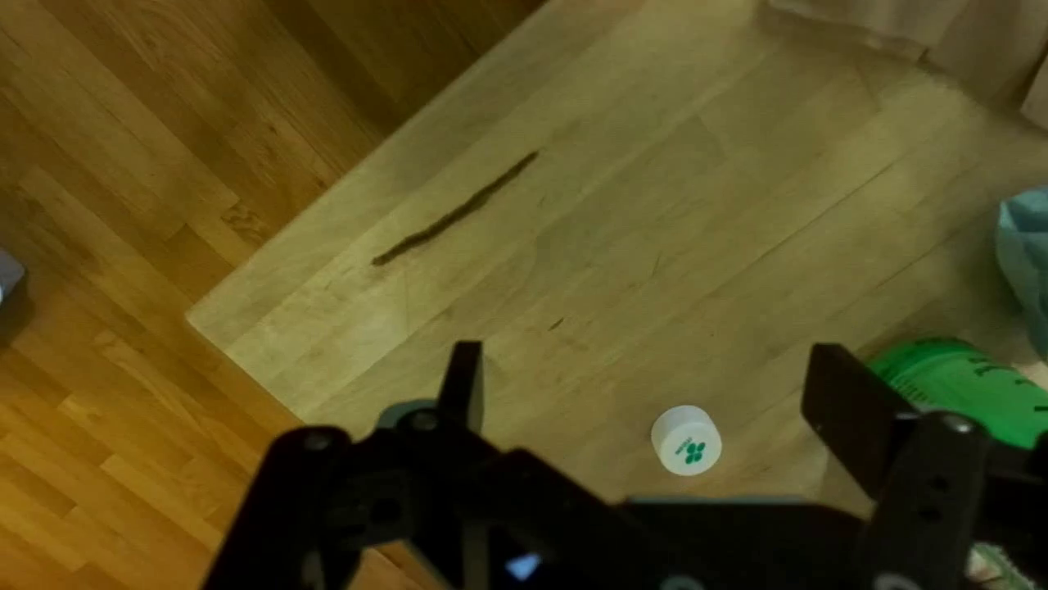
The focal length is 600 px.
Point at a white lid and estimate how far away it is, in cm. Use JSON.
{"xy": [688, 442], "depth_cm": 27.7}
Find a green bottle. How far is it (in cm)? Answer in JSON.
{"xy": [974, 390], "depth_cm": 23.6}
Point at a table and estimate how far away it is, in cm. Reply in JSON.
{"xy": [574, 271], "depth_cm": 25.9}
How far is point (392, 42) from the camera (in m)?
1.057
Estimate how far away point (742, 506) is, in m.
0.095
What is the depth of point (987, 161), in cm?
25.3
